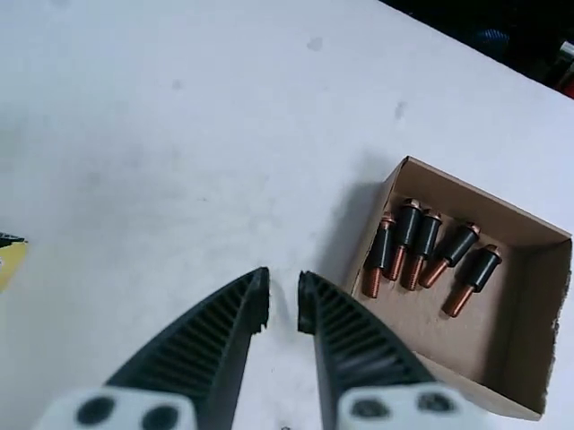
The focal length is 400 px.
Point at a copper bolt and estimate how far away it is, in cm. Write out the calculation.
Pixel: (459, 297)
Edges: (448, 314), (467, 285)
Apparent span = √((467 - 448)² + (314 - 285)²) = 35 px
Actual span ≈ 3.0 cm
Distance from the camera = focal length × actual span / apparent span = 400 × 3.0 / 35 = 34.3 cm
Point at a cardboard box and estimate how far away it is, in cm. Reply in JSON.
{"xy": [493, 353], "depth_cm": 33.2}
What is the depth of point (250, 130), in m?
0.366
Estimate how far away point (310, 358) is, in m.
0.311
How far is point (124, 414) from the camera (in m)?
0.072
